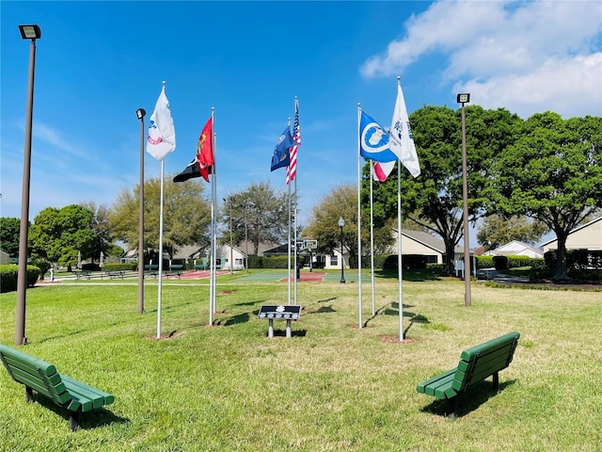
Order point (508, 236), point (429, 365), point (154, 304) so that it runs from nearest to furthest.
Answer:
point (429, 365) → point (154, 304) → point (508, 236)

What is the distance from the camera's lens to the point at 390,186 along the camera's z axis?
29.2 m

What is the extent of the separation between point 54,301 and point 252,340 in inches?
490

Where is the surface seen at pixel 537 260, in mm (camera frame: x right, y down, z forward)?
(30479, 4423, 53312)

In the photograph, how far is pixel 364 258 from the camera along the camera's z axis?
58.5 meters

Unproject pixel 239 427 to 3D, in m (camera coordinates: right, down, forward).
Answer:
(-0.67, 2.19, 4.49)

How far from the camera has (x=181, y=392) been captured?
18.2ft

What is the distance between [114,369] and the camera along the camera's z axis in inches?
259

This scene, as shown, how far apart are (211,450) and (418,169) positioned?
6.47 metres

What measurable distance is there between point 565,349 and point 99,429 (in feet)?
26.4

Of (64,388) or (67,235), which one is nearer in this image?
(64,388)

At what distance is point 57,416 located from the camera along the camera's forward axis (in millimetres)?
4691

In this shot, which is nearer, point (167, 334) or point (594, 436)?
point (594, 436)

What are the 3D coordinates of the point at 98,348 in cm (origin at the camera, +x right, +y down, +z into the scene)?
(-387, 234, 790)

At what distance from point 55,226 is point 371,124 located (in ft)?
214

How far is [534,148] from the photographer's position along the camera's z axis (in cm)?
2623

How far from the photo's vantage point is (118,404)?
507 centimetres

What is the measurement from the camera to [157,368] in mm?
6656

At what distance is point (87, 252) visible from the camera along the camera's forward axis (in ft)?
213

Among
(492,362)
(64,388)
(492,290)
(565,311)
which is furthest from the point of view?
(492,290)

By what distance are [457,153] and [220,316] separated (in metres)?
22.0

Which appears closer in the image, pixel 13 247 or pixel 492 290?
pixel 492 290

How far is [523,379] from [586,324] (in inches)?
243
